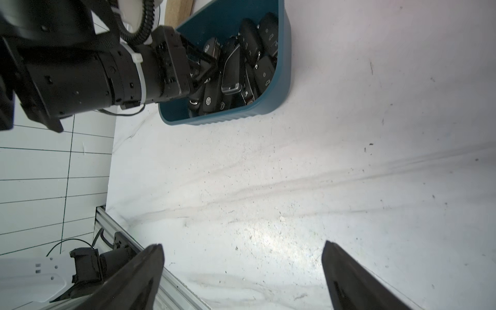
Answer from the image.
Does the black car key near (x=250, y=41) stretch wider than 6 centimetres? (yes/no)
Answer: no
